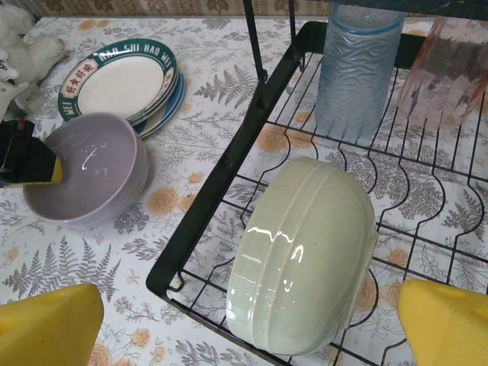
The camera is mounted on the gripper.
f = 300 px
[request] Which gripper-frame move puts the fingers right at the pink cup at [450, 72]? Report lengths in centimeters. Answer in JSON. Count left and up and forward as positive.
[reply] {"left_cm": -20.7, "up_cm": 4.7, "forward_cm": 24.5}
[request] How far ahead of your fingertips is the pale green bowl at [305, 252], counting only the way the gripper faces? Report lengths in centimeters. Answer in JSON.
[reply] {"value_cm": 7.0}
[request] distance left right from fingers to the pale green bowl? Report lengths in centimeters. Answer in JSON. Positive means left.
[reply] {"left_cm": -3.4}
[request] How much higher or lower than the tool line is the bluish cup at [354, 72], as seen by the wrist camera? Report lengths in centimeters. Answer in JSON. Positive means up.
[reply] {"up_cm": 4.6}
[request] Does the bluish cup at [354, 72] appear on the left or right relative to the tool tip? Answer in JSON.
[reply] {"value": "right"}
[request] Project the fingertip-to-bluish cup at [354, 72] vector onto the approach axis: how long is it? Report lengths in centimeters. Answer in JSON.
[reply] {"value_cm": 24.1}
